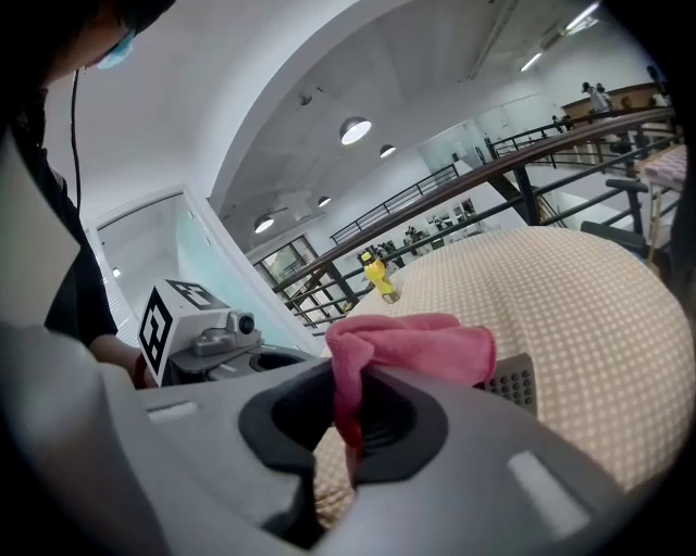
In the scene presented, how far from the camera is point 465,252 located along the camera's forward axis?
523 millimetres

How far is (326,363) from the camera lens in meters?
0.09

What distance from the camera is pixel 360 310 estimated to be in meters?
0.68

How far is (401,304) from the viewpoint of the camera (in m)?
0.53

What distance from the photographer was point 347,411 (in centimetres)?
8.4

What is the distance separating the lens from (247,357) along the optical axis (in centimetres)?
11.6

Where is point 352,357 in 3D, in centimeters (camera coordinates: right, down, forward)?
(0.2, 4.5, 8.5)

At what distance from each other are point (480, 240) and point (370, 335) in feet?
2.18

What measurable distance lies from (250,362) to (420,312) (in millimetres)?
442

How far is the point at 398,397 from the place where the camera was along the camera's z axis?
0.06m

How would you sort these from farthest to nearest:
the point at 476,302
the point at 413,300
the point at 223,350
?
the point at 413,300
the point at 476,302
the point at 223,350

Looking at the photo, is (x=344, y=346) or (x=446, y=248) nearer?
(x=344, y=346)

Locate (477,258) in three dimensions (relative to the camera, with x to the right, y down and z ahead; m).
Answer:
(0.419, -0.057, 0.453)

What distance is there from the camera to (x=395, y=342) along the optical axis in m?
0.10

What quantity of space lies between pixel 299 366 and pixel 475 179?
941 millimetres

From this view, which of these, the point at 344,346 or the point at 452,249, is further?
the point at 452,249
